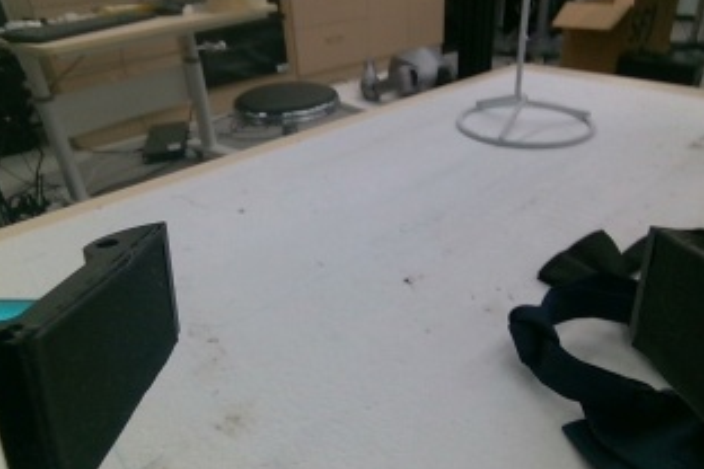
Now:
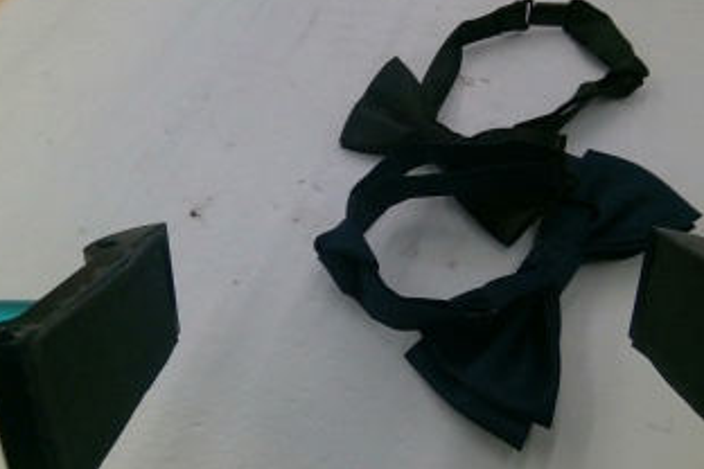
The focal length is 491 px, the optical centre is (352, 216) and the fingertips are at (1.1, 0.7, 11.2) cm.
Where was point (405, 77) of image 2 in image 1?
[607, 245]
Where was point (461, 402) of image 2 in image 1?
out of view
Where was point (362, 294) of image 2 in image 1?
[539, 361]
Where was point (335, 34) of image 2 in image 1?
[549, 214]
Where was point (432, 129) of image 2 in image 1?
[624, 280]
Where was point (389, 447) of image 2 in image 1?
out of view
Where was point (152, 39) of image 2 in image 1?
[405, 179]
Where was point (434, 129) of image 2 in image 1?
[626, 280]
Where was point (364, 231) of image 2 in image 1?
[551, 322]
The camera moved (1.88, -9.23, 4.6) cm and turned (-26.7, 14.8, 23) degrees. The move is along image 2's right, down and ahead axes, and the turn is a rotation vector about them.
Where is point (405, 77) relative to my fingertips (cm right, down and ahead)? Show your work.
Same point in image 1: (607, 245)
Lens distortion: small
Corrected for the turn = (607, 245) rotated by (26.7, -14.8, -23) degrees = (429, -66)
Disparity in y = -66 - 77 = -143 px
Pixels from centre = -66 - 216 = -282 px
Depth = (focal length * move down - pixels from centre * move ahead) / disparity = (491 * (-9.23) - (-282) * 4.6) / (-143) = (-4531.93 - (-1297.2)) / (-143) = -3234.73 / (-143) = 22.6 cm
Right of the camera = (x - centre x) * depth / focal length = (405 - 352) * 22.6 / 491 = 2.4 cm
Down from the camera = (y - centre y) * depth / focal length = (77 - 216) * 22.6 / 491 = -6.4 cm
From the fingertips = (right, down, depth) - fingertips = (2.4, -6.4, 22.6) - (1.1, 0.7, 11.2) = (1.3, -7.1, 11.4) cm
Between the fingers? no
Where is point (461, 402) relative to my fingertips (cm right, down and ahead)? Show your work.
Same point in image 1: out of view, so can't triangulate
Depth by eye: about 16.0 cm
Right of the camera = (x - centre x) * depth / focal length = (461 - 352) * 16.0 / 491 = 3.6 cm
Down from the camera = (y - centre y) * depth / focal length = (402 - 216) * 16.0 / 491 = 6.1 cm
From the fingertips = (right, down, depth) - fingertips = (3.6, 6.1, 16.0) - (1.1, 0.7, 11.2) = (2.5, 5.4, 4.8) cm
Between the fingers? no
